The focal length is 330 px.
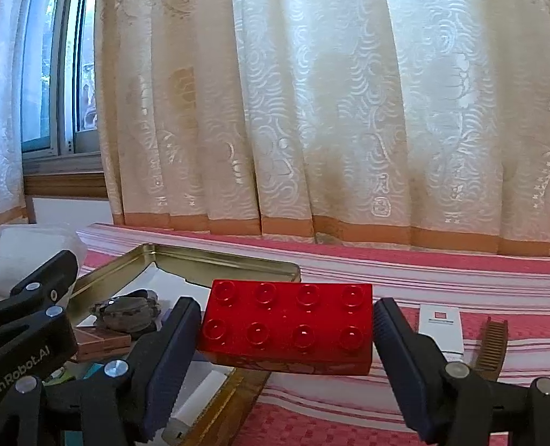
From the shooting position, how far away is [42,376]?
0.286 feet

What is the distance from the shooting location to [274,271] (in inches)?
13.14

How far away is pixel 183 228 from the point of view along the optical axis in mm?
604

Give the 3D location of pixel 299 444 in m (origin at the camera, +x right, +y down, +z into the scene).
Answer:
(0.014, 0.141, 0.175)

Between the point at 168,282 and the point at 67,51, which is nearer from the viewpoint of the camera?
the point at 168,282

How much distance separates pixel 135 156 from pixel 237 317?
55.7 cm

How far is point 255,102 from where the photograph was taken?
47.1 cm

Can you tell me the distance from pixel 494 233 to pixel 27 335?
0.558 metres

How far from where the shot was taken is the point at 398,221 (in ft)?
1.581

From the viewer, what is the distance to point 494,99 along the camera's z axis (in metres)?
0.371

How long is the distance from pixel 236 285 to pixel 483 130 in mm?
442

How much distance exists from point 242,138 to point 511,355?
46.8 centimetres

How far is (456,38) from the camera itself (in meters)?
0.358

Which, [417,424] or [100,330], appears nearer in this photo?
[417,424]

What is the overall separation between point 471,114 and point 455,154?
0.216 ft

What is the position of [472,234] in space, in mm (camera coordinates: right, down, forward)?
(310, 20, 454)

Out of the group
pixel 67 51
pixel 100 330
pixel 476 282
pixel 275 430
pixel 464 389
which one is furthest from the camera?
pixel 67 51

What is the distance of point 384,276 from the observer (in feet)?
1.340

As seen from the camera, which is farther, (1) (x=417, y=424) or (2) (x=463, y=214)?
(2) (x=463, y=214)

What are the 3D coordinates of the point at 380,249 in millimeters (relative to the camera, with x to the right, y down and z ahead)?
(165, 41, 495)

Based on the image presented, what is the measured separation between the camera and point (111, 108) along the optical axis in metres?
0.573

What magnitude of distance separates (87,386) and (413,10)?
1.737 feet

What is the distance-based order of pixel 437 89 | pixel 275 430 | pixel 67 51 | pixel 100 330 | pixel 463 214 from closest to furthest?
1. pixel 275 430
2. pixel 100 330
3. pixel 437 89
4. pixel 463 214
5. pixel 67 51
